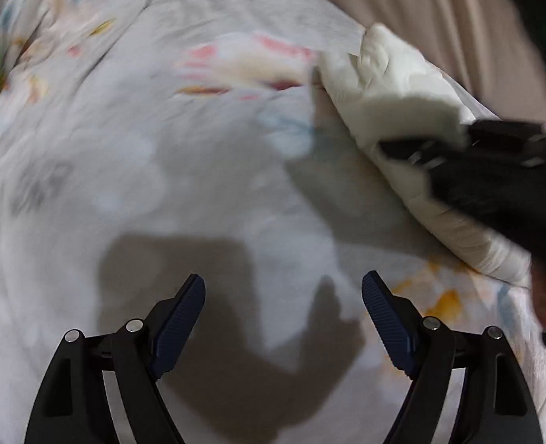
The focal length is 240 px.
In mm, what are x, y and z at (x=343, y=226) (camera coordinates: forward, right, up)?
(175, 52, -4)

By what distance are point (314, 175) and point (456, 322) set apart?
18.2 cm

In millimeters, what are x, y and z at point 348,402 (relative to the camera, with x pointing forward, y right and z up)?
(108, 42, -106)

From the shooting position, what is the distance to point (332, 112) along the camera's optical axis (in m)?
0.251

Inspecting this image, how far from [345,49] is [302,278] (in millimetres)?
402

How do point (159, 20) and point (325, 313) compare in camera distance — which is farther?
point (159, 20)

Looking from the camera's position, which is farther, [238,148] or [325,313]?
[238,148]

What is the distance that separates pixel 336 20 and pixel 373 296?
0.516m

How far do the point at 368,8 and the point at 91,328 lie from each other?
640 mm

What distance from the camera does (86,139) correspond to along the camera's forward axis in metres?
0.155

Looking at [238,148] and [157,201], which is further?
[238,148]

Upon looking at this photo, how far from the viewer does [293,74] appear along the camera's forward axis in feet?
0.896

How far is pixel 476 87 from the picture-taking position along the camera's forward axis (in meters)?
0.395

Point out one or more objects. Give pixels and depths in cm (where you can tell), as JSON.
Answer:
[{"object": "cream quilt", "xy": [397, 82]}, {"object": "flower-print bedspread", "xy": [132, 141], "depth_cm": 16.5}]

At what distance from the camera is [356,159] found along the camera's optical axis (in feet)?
0.716

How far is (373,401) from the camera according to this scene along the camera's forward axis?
0.359ft

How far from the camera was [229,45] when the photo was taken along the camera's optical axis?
0.265 meters

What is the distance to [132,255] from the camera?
125mm
